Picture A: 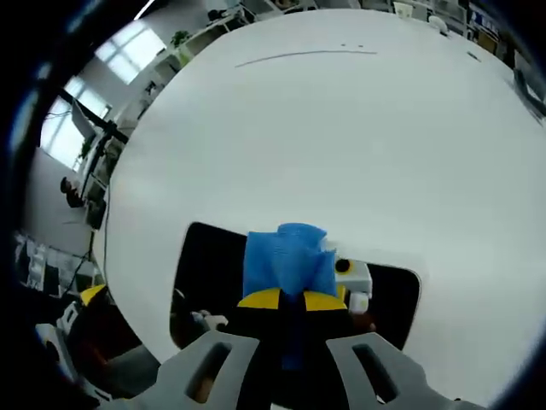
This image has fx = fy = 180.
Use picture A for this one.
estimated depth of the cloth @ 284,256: 0.110 metres
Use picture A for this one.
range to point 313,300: 0.089 metres
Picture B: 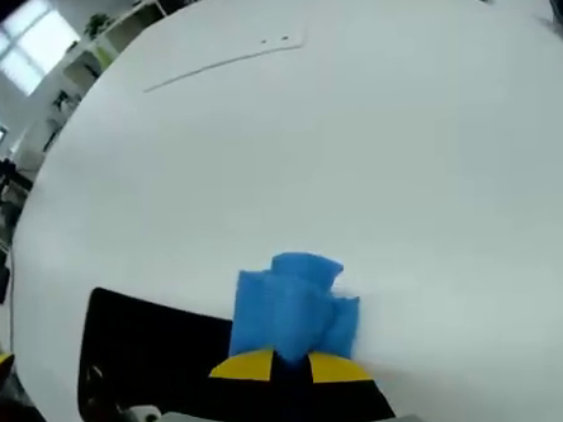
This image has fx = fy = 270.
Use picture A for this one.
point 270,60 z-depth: 0.267 metres
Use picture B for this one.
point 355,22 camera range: 0.315 metres
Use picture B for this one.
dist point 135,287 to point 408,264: 0.231 metres
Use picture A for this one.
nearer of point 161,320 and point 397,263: point 397,263
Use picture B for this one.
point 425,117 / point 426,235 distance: 0.113 metres
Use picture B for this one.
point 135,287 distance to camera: 0.216 metres
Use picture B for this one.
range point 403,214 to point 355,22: 0.320 metres
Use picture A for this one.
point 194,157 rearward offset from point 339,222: 0.086 metres
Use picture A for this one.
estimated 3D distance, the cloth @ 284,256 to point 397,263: 0.088 metres
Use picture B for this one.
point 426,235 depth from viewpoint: 0.161 metres
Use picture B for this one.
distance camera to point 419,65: 0.236 metres
